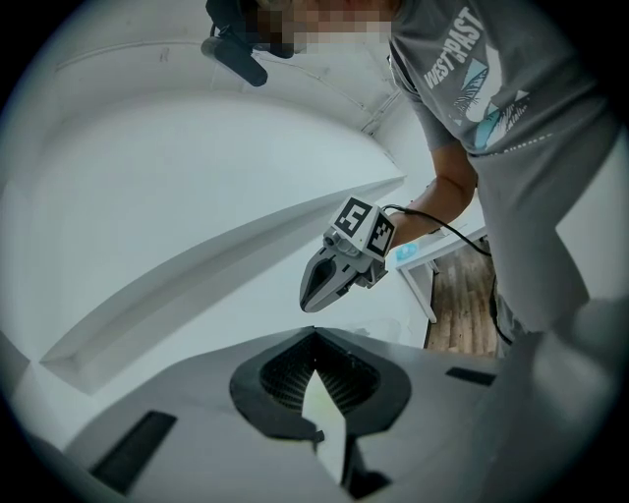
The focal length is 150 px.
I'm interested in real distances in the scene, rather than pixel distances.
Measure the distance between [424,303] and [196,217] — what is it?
1.635m

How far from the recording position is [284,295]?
0.608 meters

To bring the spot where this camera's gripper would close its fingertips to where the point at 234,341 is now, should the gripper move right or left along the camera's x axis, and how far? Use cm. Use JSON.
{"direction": "left", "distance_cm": 29.8}

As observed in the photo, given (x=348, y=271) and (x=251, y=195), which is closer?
(x=348, y=271)

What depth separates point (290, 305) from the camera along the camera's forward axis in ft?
1.982

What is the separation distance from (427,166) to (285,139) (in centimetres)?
349.5

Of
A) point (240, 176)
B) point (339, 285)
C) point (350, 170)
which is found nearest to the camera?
point (339, 285)

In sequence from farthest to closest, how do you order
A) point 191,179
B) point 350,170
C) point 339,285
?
point 350,170, point 191,179, point 339,285

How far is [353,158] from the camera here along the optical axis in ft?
4.050

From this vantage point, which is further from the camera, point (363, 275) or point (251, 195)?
point (251, 195)

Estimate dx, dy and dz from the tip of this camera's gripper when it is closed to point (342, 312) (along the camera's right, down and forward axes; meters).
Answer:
(0.128, 0.261, 0.603)

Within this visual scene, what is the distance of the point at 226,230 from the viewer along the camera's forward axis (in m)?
0.432

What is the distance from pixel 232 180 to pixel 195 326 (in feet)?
1.810

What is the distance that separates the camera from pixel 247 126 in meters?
0.672

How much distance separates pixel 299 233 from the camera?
2.501ft

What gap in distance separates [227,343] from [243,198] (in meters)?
0.526

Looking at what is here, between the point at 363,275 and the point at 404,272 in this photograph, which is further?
the point at 404,272

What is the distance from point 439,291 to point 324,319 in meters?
1.539

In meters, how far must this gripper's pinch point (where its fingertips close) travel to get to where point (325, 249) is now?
0.158

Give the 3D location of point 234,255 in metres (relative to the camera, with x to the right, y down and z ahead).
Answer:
(-0.327, 0.020, 0.554)

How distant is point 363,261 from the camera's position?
0.205m

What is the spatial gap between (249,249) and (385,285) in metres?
0.898

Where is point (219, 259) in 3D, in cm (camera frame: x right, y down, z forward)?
(-37.2, 3.4, 51.6)

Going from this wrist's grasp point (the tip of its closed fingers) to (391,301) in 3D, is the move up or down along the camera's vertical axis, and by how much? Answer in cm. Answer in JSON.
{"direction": "down", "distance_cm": 29.9}

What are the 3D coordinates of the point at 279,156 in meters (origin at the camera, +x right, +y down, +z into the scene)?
(-0.190, -0.499, 0.695)

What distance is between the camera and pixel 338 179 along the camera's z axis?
0.920 meters

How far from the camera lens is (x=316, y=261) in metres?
0.257
